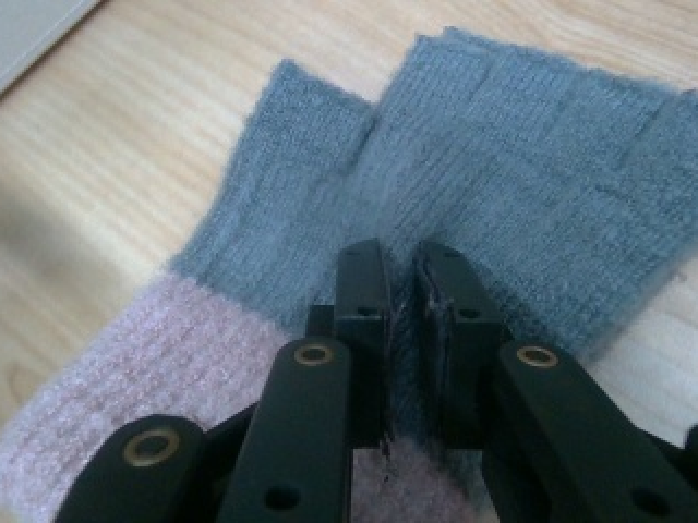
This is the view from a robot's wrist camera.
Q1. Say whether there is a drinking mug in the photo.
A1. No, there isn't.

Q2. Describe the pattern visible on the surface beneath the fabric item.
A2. It has a light wood-grain pattern.

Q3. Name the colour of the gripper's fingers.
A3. Black

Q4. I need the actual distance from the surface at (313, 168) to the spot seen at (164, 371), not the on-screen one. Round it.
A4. 2 inches

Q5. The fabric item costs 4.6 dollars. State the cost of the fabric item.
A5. 4.6 dollars

